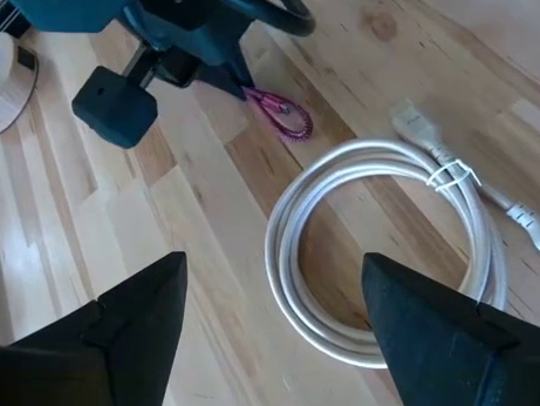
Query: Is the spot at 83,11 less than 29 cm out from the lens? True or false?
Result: true
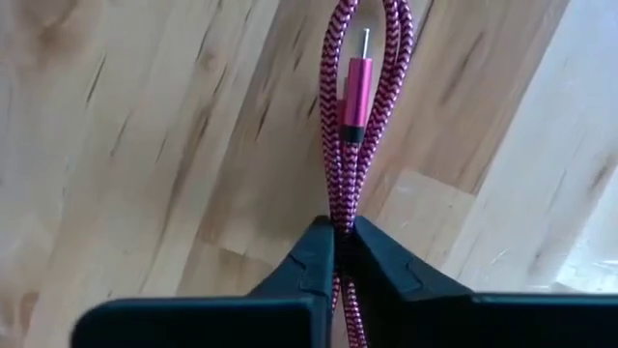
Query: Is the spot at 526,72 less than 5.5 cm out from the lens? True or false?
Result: false
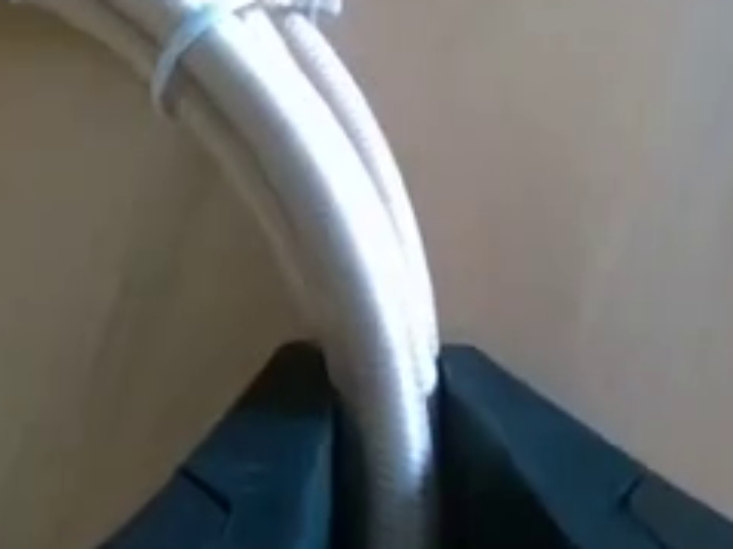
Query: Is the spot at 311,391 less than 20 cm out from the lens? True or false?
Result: true
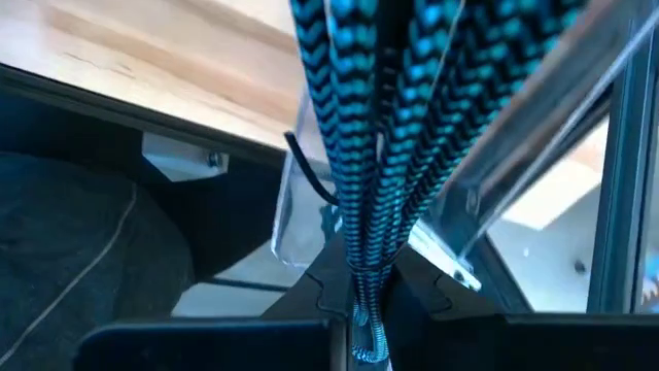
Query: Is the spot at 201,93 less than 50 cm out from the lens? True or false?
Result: true
